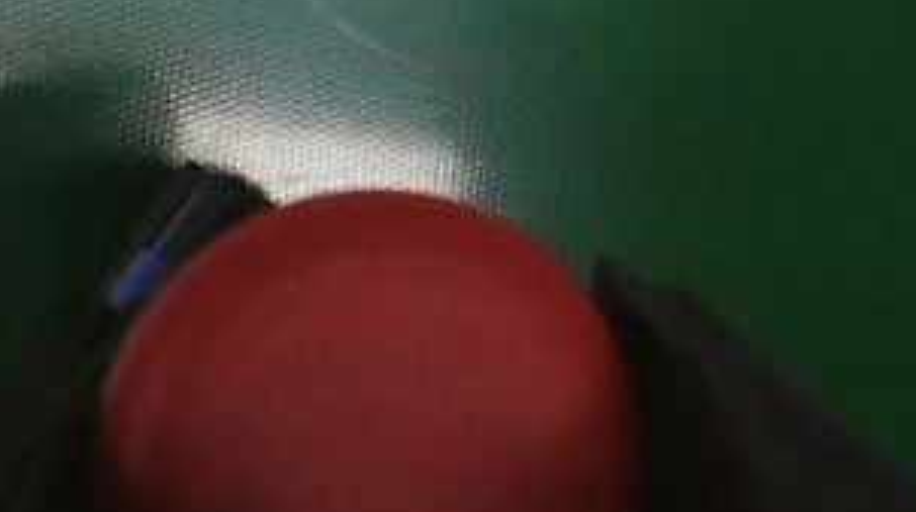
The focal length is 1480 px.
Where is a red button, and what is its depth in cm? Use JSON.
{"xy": [371, 431], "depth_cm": 10.3}
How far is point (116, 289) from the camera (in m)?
0.133
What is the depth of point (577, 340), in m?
0.110
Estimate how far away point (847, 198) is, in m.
0.192
